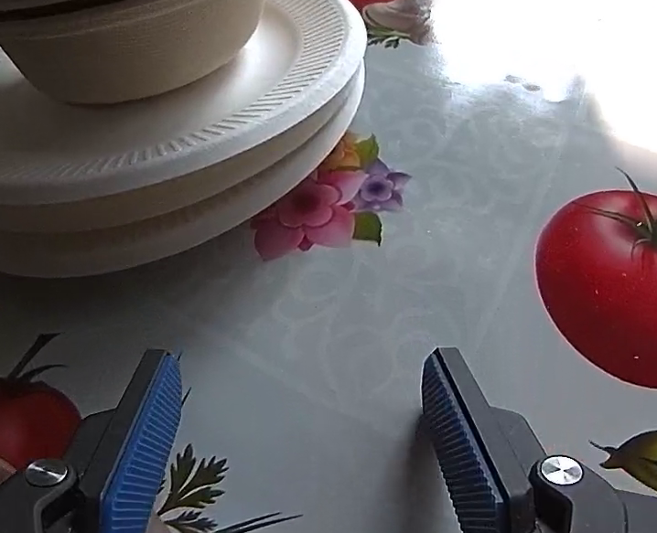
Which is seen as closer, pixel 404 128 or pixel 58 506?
pixel 58 506

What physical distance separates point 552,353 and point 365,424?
50 millimetres

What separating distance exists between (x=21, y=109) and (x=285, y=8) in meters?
0.114

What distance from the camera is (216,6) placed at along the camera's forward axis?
151 millimetres

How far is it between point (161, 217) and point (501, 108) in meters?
0.123

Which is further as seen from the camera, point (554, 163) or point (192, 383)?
point (554, 163)

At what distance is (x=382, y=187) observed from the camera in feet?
0.562

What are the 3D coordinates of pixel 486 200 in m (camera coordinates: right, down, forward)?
(0.048, -0.019, 0.165)

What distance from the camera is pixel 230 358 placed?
142mm

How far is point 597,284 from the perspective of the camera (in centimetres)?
14.4

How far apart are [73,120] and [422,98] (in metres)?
0.125

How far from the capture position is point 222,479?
0.123 m

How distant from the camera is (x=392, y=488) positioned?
11.9cm

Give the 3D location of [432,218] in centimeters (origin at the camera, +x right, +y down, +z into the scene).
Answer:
(3.0, -1.4, 16.3)

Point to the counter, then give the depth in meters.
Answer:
(482, 163), 0.174 meters

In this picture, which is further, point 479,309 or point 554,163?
point 554,163

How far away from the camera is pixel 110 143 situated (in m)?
0.162

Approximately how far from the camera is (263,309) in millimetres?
150
